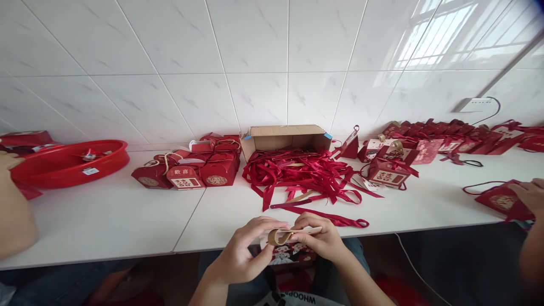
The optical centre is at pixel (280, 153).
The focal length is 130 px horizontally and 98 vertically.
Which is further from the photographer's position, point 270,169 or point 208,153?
point 208,153

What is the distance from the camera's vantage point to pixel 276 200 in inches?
17.33

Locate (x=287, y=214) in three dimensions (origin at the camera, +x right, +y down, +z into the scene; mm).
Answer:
(20, 242, 404)

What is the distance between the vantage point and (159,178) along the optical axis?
18.12 inches

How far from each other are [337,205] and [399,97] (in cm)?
76.1

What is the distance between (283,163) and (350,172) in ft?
0.941

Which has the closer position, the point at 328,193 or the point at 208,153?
the point at 328,193

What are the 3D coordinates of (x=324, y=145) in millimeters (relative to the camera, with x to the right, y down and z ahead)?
(188, -43, 580)

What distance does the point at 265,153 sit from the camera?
2.060 feet

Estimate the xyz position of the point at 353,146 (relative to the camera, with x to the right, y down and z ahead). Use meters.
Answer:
(0.346, -0.042, 0.642)

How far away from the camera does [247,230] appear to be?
0.687 ft

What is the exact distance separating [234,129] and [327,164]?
52.7cm

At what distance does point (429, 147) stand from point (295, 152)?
576mm

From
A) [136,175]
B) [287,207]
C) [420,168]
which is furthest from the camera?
[420,168]

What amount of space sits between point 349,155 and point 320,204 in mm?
385

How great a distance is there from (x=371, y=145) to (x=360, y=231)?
439mm

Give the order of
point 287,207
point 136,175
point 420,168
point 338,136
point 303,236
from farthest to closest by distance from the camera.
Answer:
point 338,136
point 420,168
point 136,175
point 287,207
point 303,236

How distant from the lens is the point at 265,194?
463 millimetres

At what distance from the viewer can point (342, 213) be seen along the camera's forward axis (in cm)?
39.4

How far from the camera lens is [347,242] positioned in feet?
1.730

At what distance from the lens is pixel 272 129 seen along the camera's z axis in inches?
20.69

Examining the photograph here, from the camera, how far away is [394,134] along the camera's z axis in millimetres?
716

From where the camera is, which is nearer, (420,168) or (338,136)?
(420,168)
